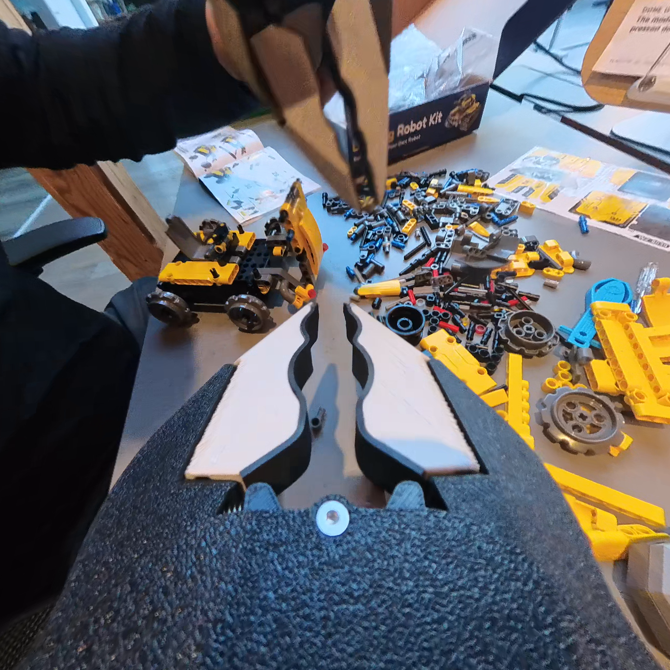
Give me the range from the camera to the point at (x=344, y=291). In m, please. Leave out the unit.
0.277

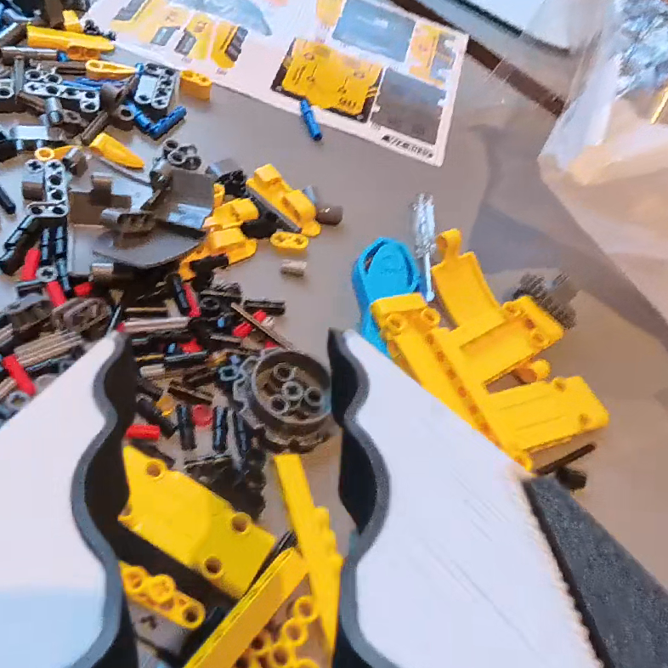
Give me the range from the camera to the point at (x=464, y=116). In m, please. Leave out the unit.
0.391

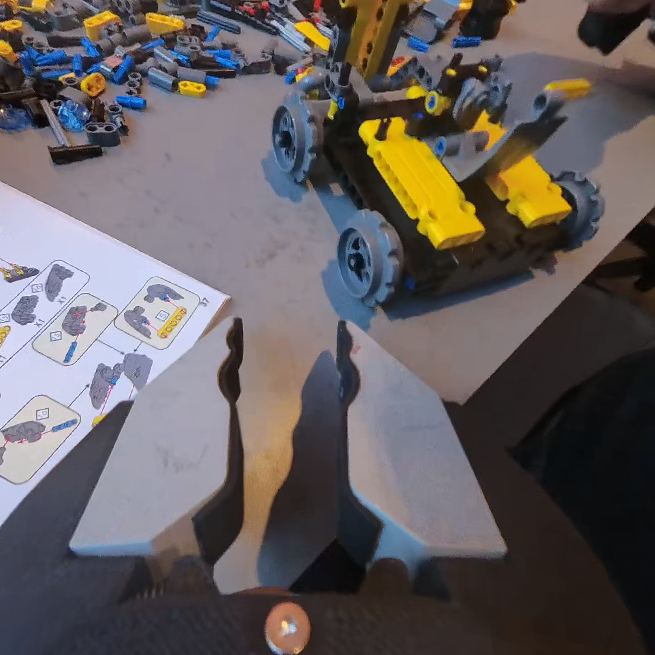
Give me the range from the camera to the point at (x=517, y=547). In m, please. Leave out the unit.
0.064

